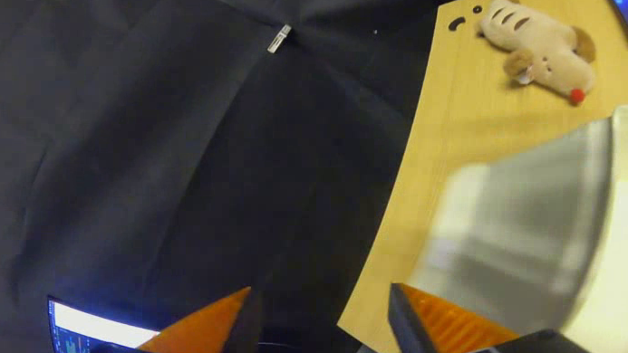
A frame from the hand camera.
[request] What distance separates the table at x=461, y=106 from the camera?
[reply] About 43.9 cm from the camera.
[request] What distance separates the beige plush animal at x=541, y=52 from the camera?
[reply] About 26.5 cm from the camera.
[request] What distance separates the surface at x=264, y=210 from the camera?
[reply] About 79.0 cm from the camera.
